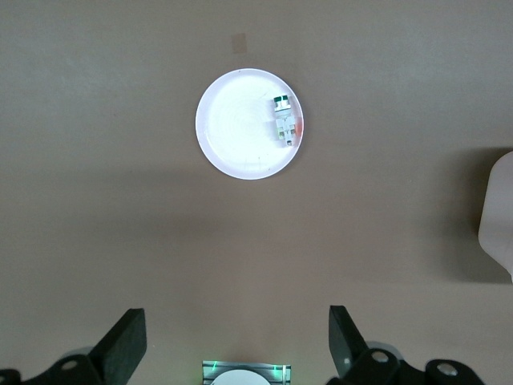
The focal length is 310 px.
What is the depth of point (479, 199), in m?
0.554
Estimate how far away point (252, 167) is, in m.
0.564
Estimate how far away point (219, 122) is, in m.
0.547
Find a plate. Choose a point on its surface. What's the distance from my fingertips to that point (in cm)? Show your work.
Where the fingertips would meet: at (239, 313), depth ≈ 16.4 cm
Plate: at (239, 140), depth ≈ 55.4 cm
Forward = object depth - fingertip depth = 55.4 - 16.4 = 39.0 cm
Right of the fingertips ≈ -2.5 cm
Down from the fingertips ≈ -16.0 cm
Distance = sqrt(forward^2 + right^2 + down^2) = sqrt(39.0^2 + (-2.5)^2 + (-16.0)^2) = 42.2 cm
